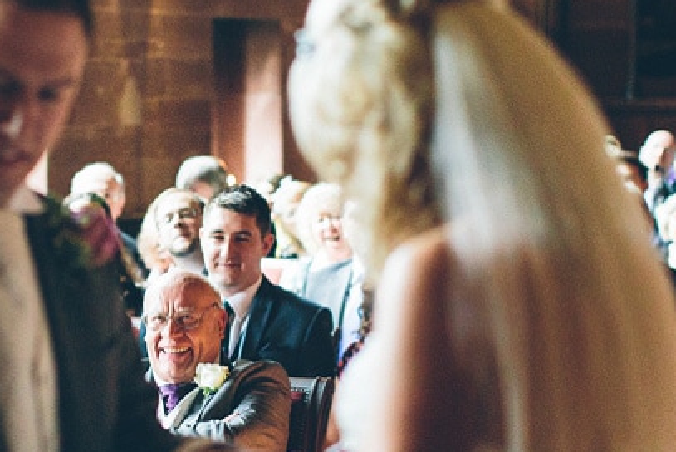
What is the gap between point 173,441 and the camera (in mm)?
2130

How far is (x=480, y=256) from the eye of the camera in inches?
71.6

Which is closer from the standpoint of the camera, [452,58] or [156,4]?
[452,58]

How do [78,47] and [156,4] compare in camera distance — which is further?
[156,4]

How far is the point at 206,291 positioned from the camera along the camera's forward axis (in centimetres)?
462

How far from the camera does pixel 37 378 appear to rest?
6.36 ft

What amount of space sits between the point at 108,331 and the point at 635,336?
62cm

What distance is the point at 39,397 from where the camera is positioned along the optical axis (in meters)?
1.93

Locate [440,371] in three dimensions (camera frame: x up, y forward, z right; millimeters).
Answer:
(-152, 1807, 108)

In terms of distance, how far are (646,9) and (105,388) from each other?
18.6m

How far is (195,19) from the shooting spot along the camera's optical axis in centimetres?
1195

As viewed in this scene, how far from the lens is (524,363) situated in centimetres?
181

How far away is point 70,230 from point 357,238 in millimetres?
337

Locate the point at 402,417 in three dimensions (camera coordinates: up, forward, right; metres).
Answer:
(-0.20, 1.81, 0.07)

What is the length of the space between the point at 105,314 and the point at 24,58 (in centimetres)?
37

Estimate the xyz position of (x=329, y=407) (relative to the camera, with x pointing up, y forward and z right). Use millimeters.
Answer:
(-527, 4969, -23)

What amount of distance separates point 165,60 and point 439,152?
989cm

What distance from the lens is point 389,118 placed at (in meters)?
1.89

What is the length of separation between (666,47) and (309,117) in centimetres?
1859

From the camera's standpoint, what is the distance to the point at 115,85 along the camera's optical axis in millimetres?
11039
